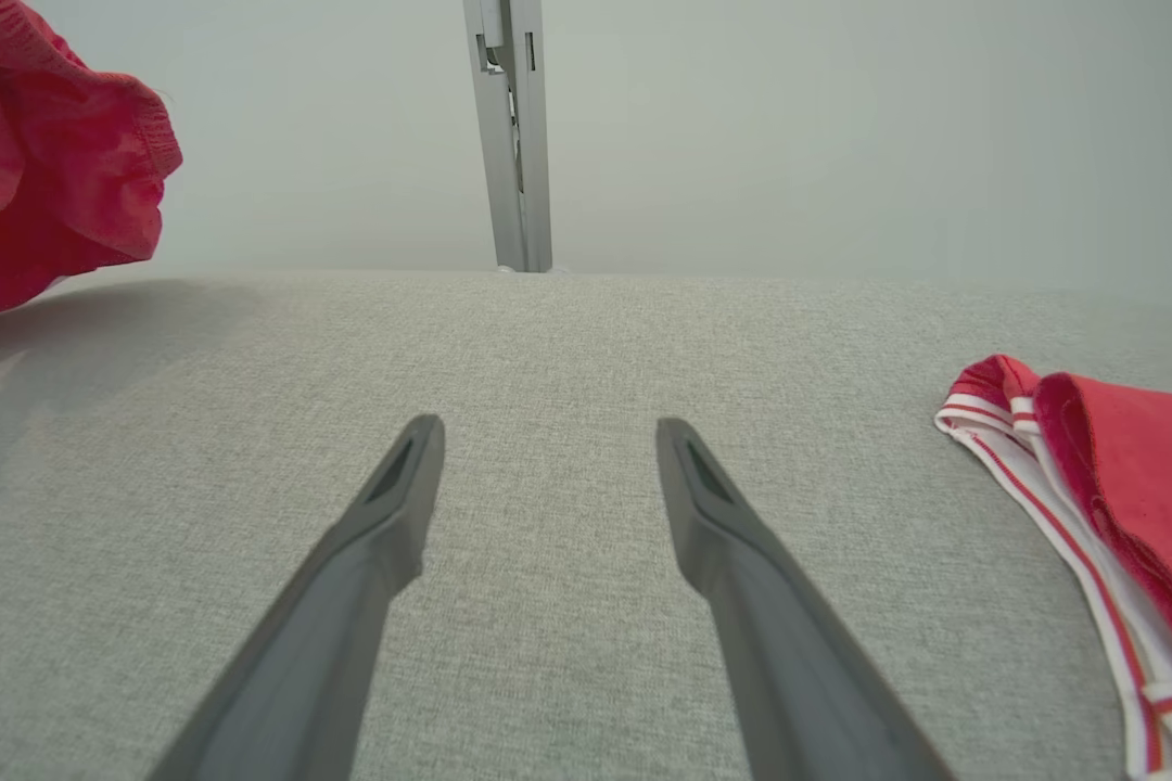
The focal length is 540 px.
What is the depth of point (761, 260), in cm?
64.5
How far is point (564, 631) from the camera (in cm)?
16.9
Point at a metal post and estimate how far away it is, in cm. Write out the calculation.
Location: (509, 131)
Edges: (480, 138), (547, 133)
Span in the image = √((547 - 480)² + (138 - 133)²) = 67 px
True span ≈ 7.9 cm
Depth = focal length · true span / span in the image = 540 · 7.9 / 67 = 63.7 cm
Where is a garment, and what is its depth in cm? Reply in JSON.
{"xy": [0, 162], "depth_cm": 28.5}
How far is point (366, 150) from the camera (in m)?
0.65
